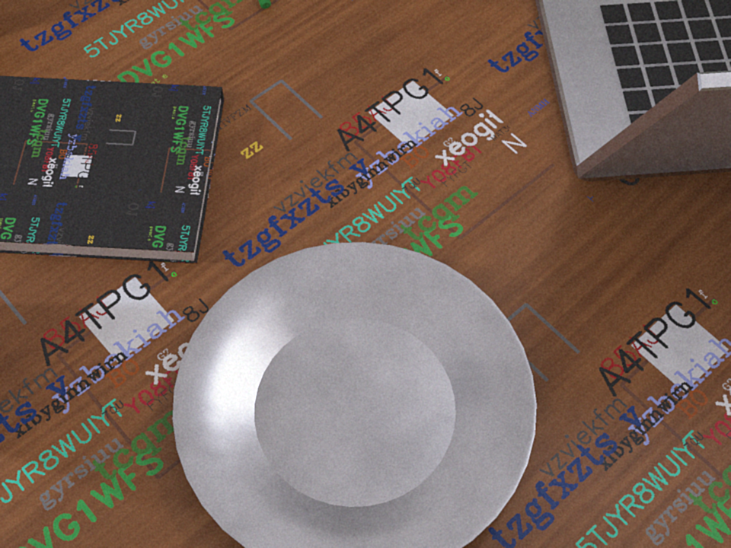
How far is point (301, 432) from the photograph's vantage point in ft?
1.85

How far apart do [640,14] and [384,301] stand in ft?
0.93

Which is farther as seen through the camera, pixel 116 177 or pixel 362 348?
pixel 116 177

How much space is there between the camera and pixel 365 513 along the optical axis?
540mm

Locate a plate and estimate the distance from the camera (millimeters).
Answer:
(354,403), 573 millimeters

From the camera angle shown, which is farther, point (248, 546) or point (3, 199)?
point (3, 199)

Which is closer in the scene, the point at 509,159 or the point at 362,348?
the point at 362,348

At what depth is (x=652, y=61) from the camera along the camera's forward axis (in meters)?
0.68

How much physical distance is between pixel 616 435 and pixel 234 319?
223 mm

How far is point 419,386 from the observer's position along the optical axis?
1.897ft

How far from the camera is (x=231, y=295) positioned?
0.59 metres

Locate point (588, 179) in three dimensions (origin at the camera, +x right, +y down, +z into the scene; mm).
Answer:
(140, -60, 647)

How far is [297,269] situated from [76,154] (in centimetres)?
16.4

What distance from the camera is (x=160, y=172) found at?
63.8 centimetres

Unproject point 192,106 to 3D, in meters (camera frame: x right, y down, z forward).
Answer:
(-0.112, -0.108, 0.663)

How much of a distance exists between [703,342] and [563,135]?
0.538ft

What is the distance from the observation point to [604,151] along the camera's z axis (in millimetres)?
582

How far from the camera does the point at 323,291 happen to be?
0.60m
